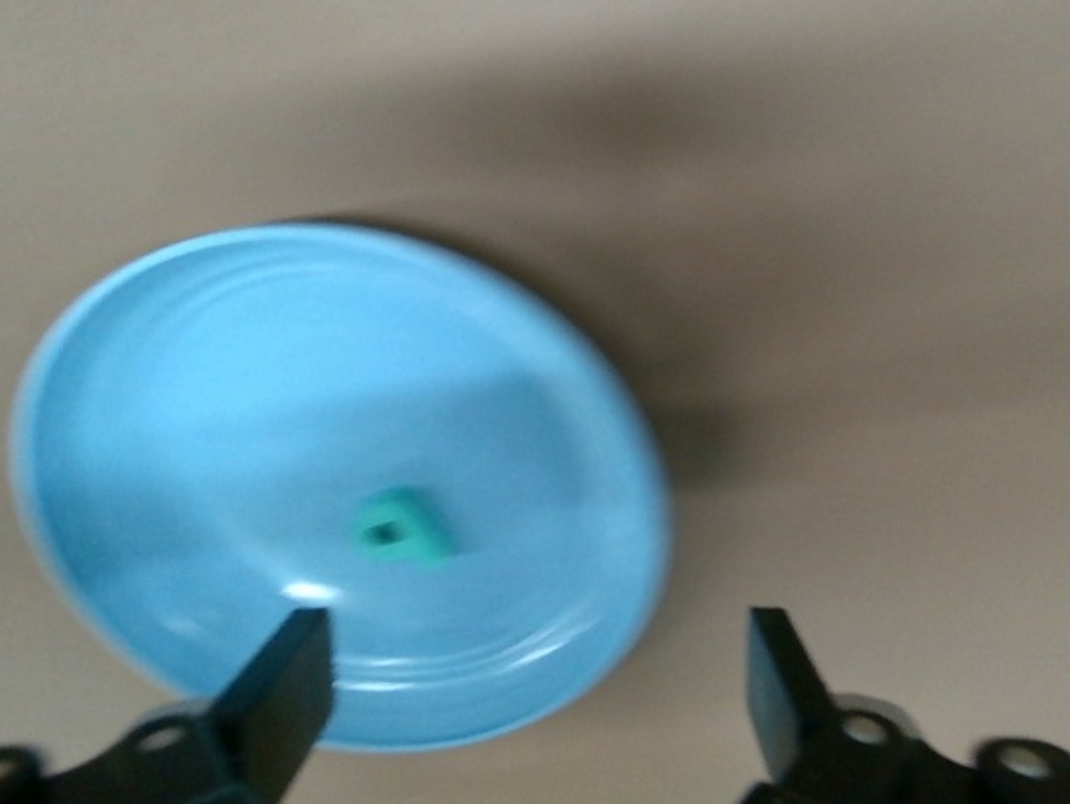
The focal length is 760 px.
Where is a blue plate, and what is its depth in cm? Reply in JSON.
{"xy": [175, 353], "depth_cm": 23.0}
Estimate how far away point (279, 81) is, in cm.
20.5
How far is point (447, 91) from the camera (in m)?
0.20
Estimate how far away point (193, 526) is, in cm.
25.8
